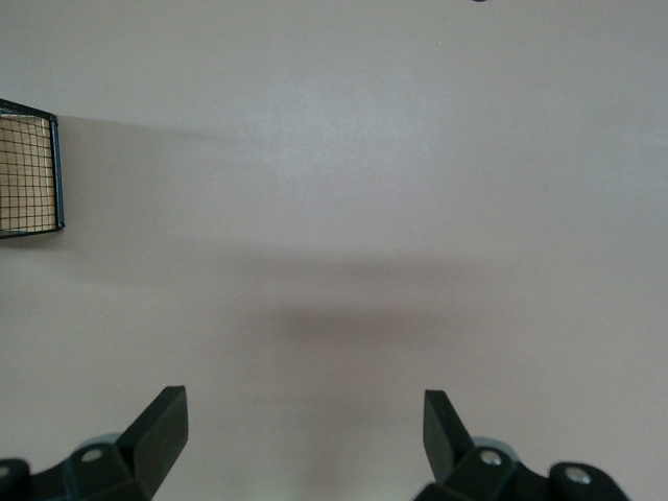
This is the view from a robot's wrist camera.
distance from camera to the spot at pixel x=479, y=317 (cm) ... 58.6
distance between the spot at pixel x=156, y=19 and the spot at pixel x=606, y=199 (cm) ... 65.7
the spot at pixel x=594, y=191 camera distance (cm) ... 55.7
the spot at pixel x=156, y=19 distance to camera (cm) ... 52.3
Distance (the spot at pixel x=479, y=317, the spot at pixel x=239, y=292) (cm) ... 34.9
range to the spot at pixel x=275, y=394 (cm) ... 60.4
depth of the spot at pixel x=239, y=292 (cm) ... 58.0
